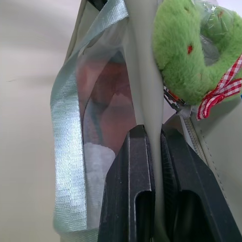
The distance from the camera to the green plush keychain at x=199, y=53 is 0.08 m.
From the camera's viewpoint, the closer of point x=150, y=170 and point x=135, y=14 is point x=150, y=170.
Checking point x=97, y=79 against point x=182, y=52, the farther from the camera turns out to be point x=97, y=79.
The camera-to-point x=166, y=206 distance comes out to 0.07 m.
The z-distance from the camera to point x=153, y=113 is 0.08 m.
